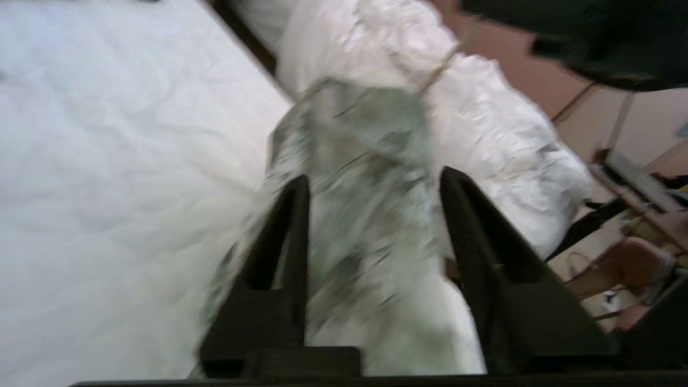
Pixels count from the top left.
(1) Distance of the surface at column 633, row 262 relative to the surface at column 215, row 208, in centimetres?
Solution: roughly 161 cm
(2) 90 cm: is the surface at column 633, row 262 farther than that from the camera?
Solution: Yes
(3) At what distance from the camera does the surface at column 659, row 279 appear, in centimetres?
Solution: 132 cm, roughly.
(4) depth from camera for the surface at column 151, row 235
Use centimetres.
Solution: It's about 45 cm away.
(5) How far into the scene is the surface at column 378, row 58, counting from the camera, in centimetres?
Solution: It's roughly 120 cm from the lens.
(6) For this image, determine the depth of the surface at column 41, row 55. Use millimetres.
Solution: Estimated at 567 mm.
